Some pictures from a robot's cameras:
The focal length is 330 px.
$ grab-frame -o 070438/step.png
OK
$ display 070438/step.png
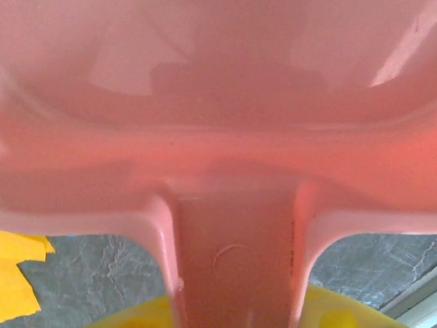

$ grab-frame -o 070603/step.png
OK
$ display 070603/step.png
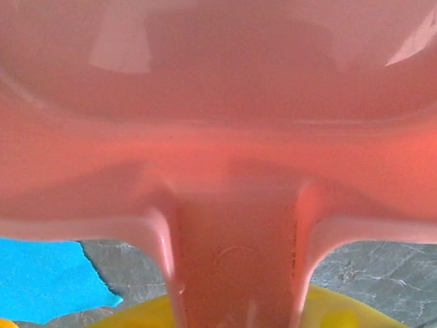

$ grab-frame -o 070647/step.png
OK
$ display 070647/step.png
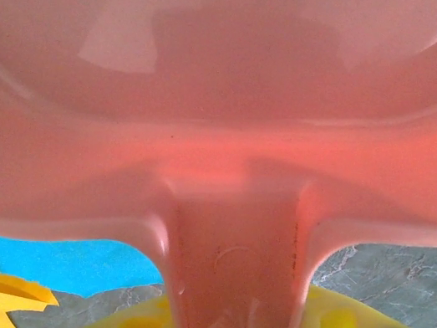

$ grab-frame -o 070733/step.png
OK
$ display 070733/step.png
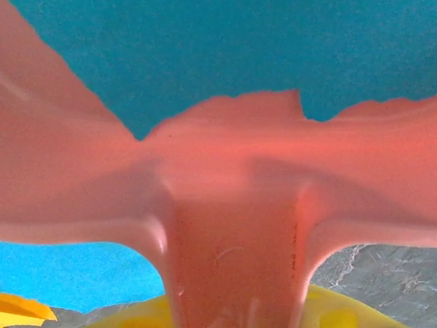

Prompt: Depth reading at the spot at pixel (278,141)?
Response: About 7.0 centimeters.

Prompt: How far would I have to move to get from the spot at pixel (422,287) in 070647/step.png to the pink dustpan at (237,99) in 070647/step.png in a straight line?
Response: About 12.8 centimeters.

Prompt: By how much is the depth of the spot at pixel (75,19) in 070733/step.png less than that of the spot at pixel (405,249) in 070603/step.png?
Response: 5.3 centimeters.

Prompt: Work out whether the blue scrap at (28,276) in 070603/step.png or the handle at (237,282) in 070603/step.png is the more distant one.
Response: The blue scrap.

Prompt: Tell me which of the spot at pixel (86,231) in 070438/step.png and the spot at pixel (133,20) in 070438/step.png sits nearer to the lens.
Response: The spot at pixel (86,231) in 070438/step.png.

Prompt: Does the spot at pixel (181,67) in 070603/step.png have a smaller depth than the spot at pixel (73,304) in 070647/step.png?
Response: Yes.

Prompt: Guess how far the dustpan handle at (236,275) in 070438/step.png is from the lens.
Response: About 6.4 centimeters.

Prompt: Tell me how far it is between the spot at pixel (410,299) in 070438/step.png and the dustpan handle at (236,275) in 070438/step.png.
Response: About 16.5 centimeters.

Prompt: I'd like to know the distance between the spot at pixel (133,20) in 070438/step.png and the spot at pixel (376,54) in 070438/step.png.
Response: About 5.6 centimeters.

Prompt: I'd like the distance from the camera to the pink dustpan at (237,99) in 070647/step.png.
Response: About 7.6 centimeters.

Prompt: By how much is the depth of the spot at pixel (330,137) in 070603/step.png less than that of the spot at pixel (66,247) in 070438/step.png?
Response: 10.5 centimeters.

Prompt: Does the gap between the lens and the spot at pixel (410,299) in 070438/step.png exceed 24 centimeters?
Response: No.

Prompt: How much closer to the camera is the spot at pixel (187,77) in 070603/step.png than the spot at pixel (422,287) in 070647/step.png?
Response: 6.4 centimeters.

